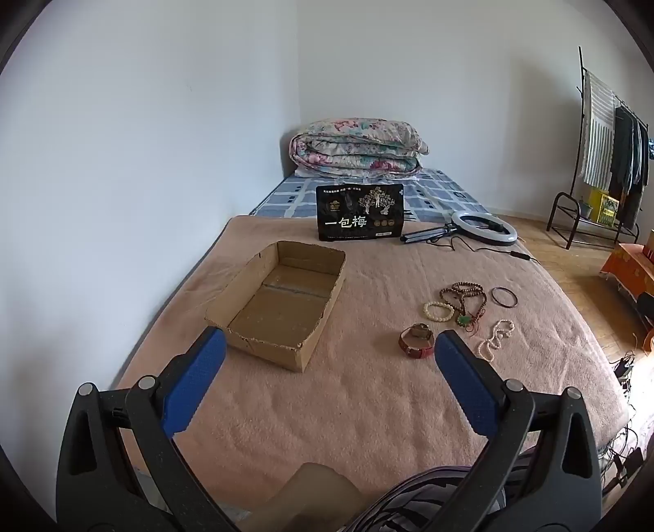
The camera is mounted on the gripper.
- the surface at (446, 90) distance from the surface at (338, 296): 175 cm
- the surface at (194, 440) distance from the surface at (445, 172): 201 cm
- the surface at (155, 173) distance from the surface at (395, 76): 165 cm
